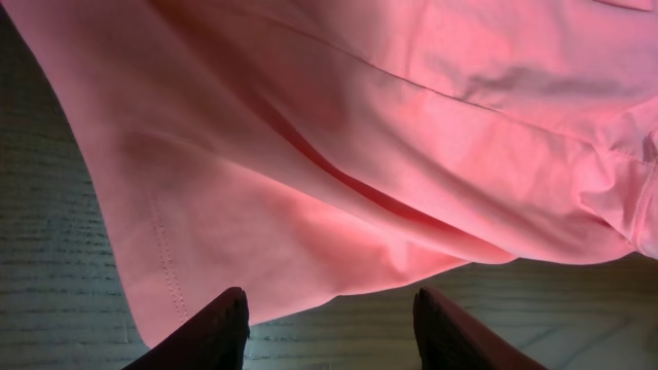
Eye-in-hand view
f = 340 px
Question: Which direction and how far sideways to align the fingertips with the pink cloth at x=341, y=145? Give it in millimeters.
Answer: 5 mm right

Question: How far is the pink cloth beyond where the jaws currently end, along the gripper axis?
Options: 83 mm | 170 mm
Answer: 83 mm

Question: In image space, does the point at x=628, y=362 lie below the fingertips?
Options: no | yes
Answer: yes

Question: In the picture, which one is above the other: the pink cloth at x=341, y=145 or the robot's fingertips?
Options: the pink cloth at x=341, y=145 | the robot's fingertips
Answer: the pink cloth at x=341, y=145

